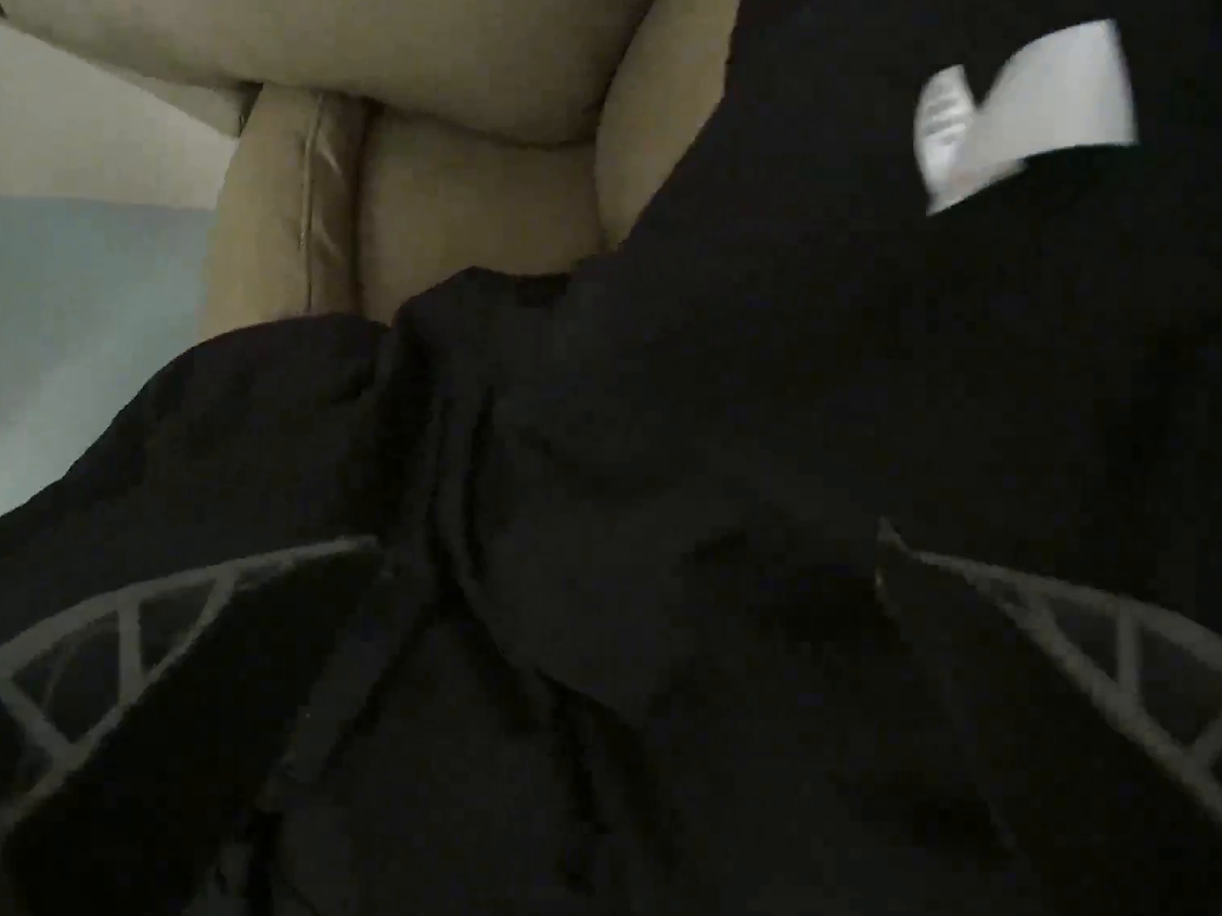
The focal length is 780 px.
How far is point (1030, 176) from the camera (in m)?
0.158
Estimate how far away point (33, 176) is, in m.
1.179
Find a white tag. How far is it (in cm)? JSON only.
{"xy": [1061, 91], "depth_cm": 15.0}
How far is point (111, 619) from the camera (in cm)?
7.6
